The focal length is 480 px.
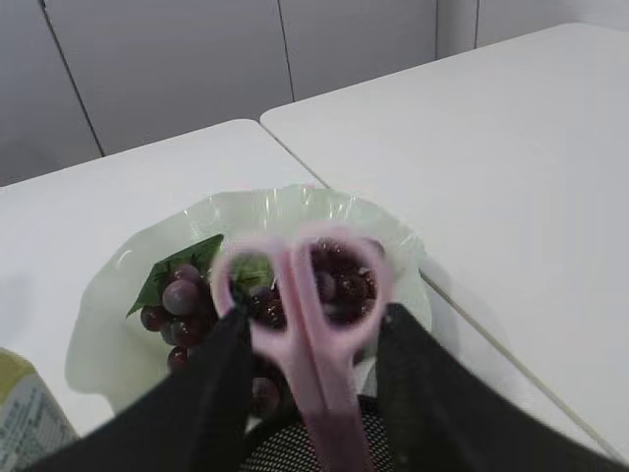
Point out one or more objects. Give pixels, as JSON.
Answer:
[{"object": "pink scissors", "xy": [314, 325]}]

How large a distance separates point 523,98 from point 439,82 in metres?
0.130

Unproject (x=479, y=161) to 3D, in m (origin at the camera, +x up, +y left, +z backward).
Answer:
(0.057, -0.167, -0.498)

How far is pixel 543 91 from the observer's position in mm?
619

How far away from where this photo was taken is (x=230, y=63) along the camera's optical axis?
1002 mm

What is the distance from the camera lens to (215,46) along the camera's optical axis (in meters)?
0.971

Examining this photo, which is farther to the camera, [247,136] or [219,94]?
[219,94]

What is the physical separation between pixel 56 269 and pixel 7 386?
0.304 metres

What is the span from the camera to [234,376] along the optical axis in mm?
97

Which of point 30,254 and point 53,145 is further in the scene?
point 53,145

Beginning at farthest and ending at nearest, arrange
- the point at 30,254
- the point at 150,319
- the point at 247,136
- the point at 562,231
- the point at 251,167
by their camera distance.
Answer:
the point at 247,136
the point at 251,167
the point at 30,254
the point at 562,231
the point at 150,319

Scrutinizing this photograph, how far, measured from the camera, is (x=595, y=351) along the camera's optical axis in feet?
0.959

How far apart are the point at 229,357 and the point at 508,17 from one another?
113.1cm

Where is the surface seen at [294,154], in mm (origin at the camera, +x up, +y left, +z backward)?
(74, 27, -574)

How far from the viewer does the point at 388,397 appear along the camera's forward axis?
108 millimetres

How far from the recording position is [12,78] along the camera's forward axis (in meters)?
0.850

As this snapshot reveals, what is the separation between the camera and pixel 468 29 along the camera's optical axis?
1166 mm

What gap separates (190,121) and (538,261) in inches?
32.45
